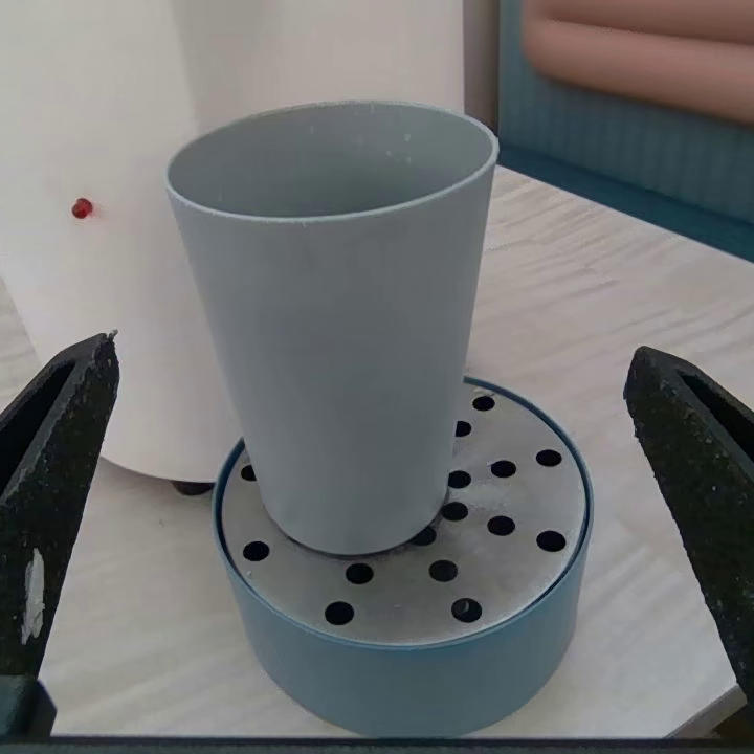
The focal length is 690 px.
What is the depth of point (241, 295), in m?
0.150
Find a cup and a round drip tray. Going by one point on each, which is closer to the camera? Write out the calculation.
Cup: at (335, 313), depth ≈ 14.6 cm
Round drip tray: at (404, 649), depth ≈ 17.8 cm
Comparison: 14.6 < 17.8
Closer: cup
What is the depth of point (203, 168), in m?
0.174
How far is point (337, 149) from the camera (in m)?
0.190
